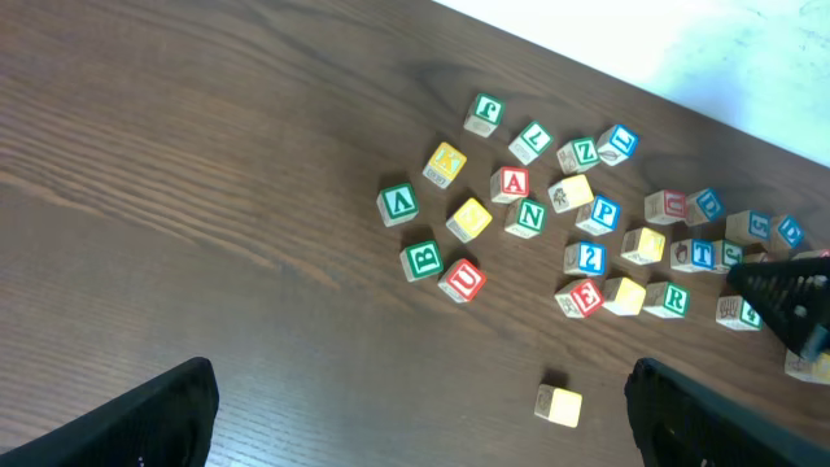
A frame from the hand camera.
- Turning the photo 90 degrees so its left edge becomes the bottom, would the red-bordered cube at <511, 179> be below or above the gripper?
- above
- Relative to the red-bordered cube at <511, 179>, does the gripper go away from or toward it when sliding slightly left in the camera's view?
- away from
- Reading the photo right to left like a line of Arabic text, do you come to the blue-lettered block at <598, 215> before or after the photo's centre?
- before
